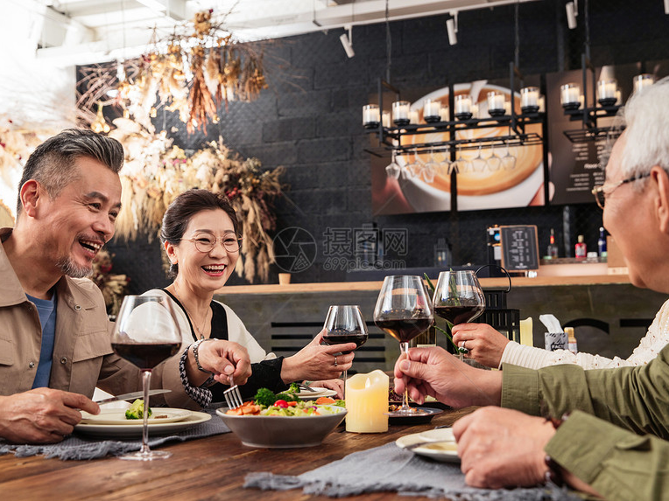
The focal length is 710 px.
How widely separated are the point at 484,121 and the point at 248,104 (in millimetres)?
2921

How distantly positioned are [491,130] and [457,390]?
4918 mm

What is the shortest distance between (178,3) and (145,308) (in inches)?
244

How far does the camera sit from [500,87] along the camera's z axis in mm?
6118

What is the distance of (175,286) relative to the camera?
2702mm

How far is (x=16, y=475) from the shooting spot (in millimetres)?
1040

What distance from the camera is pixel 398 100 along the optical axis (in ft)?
17.3

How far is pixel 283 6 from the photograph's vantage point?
691 cm

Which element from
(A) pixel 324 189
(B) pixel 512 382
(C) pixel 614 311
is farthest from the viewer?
(A) pixel 324 189

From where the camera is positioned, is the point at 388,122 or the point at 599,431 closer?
the point at 599,431

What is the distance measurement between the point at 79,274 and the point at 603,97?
397 centimetres

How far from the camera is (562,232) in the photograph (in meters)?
6.07

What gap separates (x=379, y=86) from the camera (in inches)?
203

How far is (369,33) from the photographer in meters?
6.76

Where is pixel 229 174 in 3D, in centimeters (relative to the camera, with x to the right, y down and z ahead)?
(-96, -70, 650)

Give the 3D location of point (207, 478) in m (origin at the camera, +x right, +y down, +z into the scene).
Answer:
(-0.18, 0.32, 1.00)

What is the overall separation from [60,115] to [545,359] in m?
5.50

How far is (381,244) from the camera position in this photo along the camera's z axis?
635 centimetres

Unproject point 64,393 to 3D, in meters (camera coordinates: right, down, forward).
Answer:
(-0.50, 0.26, 1.30)

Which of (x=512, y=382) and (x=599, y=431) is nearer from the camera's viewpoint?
(x=599, y=431)

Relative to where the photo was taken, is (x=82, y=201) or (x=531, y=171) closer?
(x=82, y=201)

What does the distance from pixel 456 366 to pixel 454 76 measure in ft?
17.7

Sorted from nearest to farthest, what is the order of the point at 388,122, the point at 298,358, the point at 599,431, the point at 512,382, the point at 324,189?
the point at 599,431, the point at 512,382, the point at 298,358, the point at 388,122, the point at 324,189
